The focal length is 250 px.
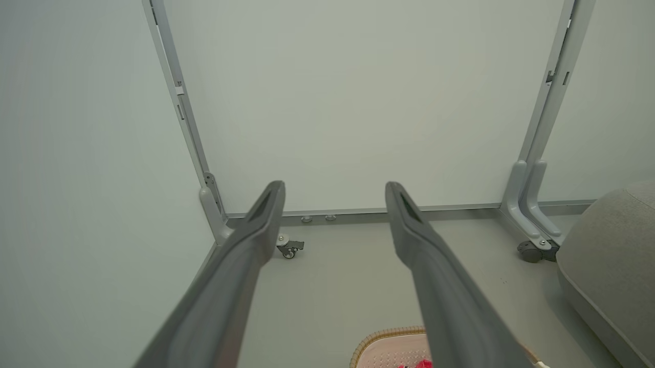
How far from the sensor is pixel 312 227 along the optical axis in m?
0.869

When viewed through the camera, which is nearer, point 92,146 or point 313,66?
point 92,146

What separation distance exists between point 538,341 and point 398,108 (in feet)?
2.038

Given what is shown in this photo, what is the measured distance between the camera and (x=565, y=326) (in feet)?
1.732

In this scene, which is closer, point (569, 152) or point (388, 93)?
point (388, 93)

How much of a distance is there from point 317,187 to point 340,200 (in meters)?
0.086

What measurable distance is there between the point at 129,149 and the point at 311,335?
1.714 ft

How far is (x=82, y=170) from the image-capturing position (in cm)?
32.6

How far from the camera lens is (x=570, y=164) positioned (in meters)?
0.752

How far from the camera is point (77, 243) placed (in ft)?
1.037

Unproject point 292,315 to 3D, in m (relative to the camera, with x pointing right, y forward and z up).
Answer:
(-0.083, 0.597, -0.337)

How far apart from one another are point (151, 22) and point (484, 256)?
99.2 cm

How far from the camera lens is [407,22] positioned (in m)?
0.573

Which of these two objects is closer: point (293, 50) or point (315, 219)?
point (293, 50)

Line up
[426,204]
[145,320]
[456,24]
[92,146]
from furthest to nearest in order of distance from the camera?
[426,204], [456,24], [145,320], [92,146]

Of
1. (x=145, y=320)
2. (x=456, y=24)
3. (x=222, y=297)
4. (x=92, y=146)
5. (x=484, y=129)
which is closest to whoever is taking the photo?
(x=222, y=297)

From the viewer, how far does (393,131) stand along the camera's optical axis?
69.9 centimetres

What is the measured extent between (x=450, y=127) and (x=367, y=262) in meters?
0.451

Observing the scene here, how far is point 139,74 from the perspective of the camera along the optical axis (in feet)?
1.421

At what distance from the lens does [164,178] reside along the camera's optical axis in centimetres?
49.6

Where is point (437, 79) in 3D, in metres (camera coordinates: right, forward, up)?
(0.281, 0.636, 0.247)

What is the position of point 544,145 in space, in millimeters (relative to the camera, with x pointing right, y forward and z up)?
(644, 721, 89)

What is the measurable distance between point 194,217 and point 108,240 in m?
0.238
